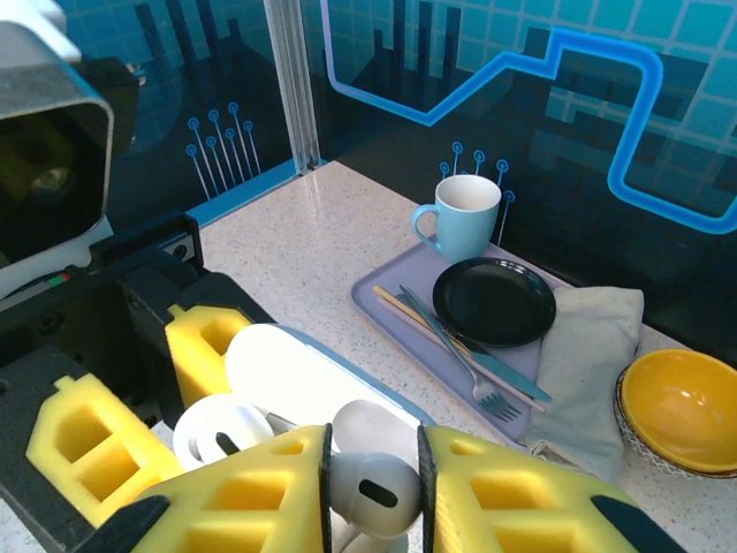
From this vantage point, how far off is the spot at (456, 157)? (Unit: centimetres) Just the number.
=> 64.4
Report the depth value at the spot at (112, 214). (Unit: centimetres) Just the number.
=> 69.3
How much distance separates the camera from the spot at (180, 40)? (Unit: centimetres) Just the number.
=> 64.5
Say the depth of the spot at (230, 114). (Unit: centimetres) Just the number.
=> 75.6
